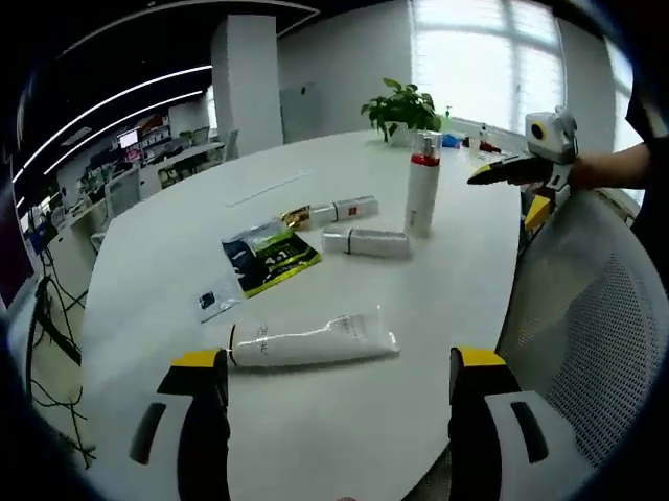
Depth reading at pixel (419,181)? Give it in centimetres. 29.5
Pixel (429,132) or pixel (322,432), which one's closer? pixel (322,432)
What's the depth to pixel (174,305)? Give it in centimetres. 24.5
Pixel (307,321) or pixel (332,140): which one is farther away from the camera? pixel (332,140)
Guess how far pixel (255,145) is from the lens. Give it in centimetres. 273.2
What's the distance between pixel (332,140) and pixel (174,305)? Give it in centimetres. 117.9
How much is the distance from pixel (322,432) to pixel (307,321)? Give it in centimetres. 11.1
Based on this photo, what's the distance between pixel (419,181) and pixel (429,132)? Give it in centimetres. 7.9
